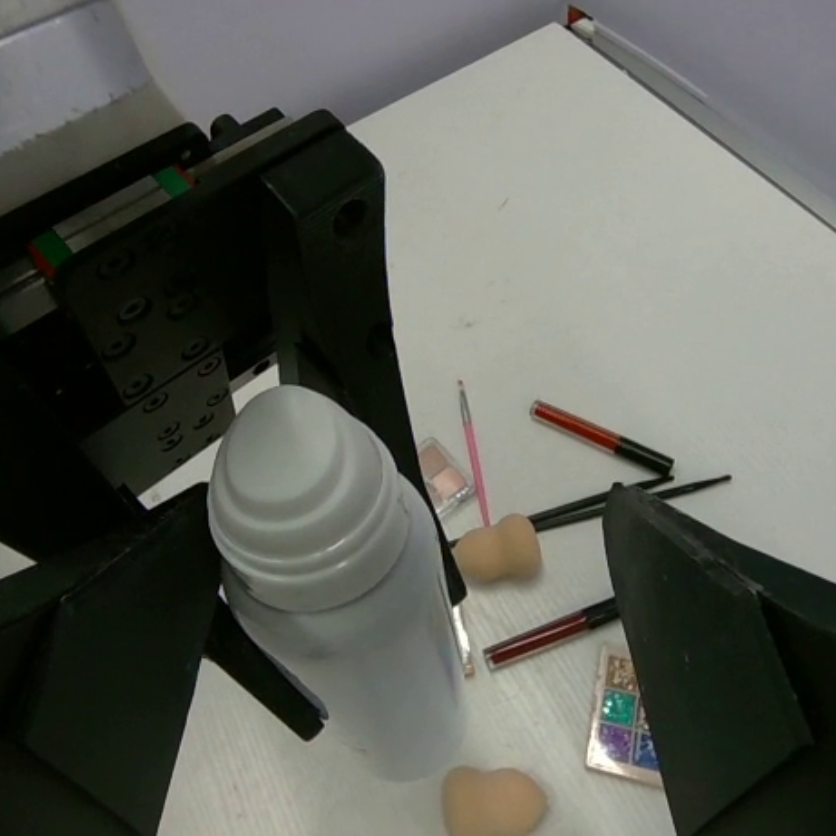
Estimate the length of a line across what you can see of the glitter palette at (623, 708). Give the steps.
Physical size: about 6.9 cm
Opposite edges: (623, 648), (623, 777)
Apparent size = 777 - 648 = 129 px
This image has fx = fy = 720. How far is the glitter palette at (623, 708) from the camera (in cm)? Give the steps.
Distance from the camera = focal length * physical size / apparent size = 720 * 6.9 / 129 = 38.5 cm
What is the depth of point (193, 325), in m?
0.14
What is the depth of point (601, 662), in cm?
42.4
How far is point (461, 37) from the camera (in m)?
0.76
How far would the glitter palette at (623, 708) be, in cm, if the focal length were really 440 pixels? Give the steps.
Distance from the camera = focal length * physical size / apparent size = 440 * 6.9 / 129 = 23.5 cm
